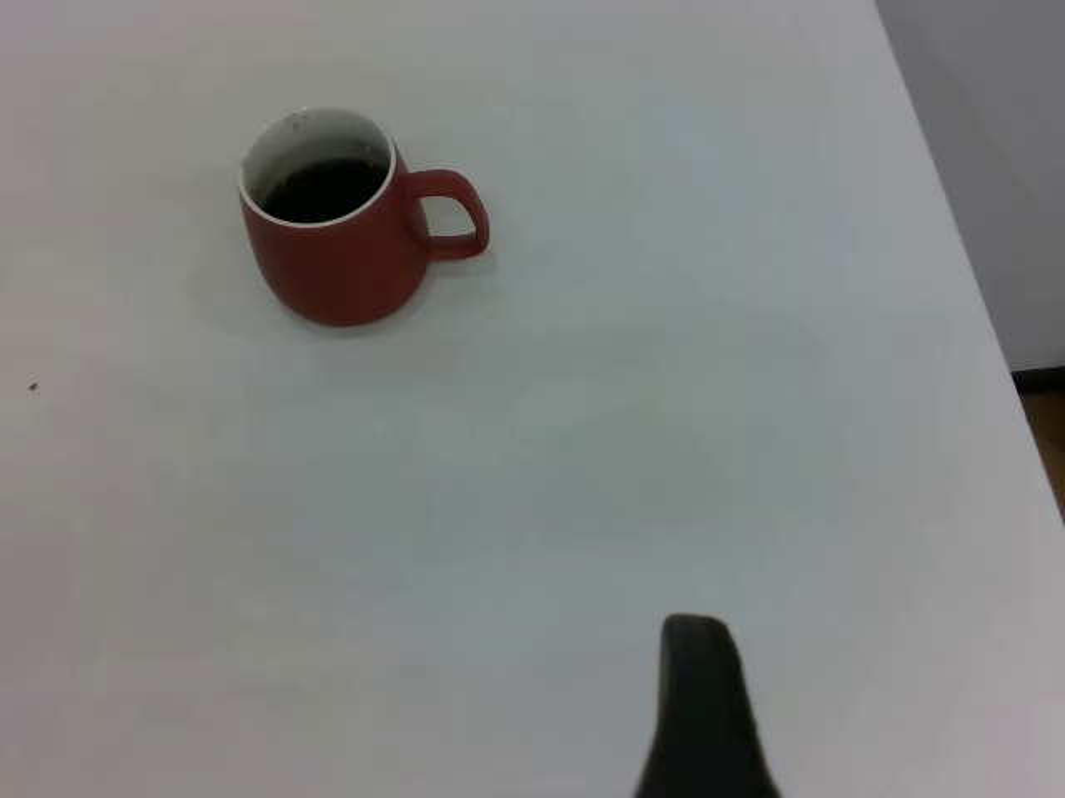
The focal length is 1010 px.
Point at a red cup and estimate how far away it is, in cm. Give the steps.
Pixel: (343, 251)
Edge pixels: (288, 116), (411, 295)
Size in the image = sqrt((411 - 288)**2 + (295 - 116)**2) = 217 px
Real size ~ 11.1 cm
Distance = focal length * real size / size in the image = 1010 * 11.1 / 217 = 51.7 cm
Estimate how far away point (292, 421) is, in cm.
52.9
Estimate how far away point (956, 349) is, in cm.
54.1
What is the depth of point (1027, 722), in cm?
45.0
